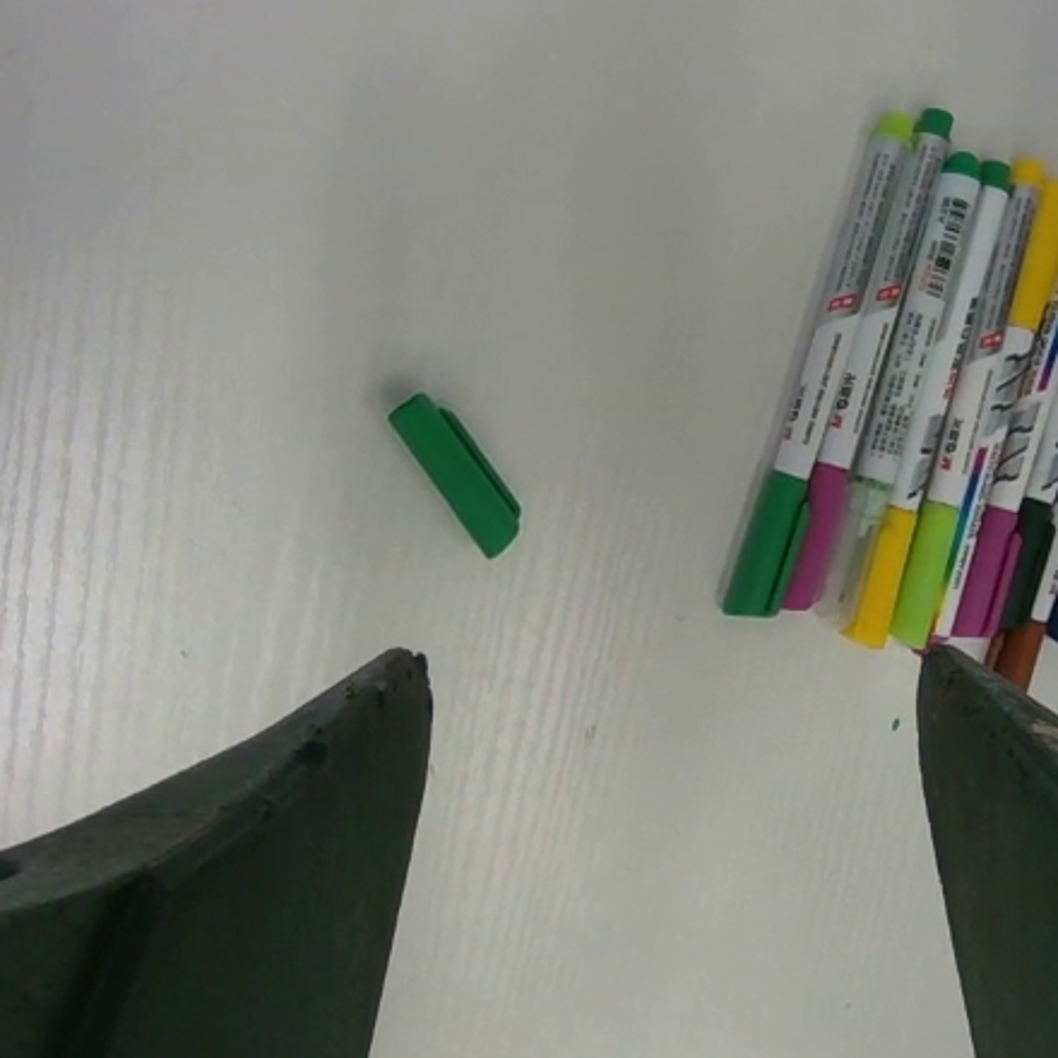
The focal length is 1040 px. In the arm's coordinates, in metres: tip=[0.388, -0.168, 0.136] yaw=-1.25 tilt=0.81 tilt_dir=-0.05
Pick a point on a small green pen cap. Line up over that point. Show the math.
Small green pen cap: at (438, 441)
Where the gripper would land: (508, 549)
Offset right in the image ~ -0.016 m
Offset up in the image ~ 0.027 m
Image right, in the arm's axes = (cos(yaw), sin(yaw)) = (cos(-1.25), sin(-1.25)) = (0.315, -0.949)
Image up, in the arm's axes = (-sin(yaw), cos(yaw)) = (0.949, 0.315)
Move = offset right * image right + offset up * image up = -0.016 * (0.315, -0.949) + 0.027 * (0.949, 0.315) = (0.021, 0.024) m
Target = tip + move = (0.388, -0.168) + (0.021, 0.024) = (0.409, -0.144) m
Distance to move = sqrt(0.021**2 + 0.024**2) = 0.032 m
Lined up before the move (within 0.02 m)? 0.032 >= 0.02, so no
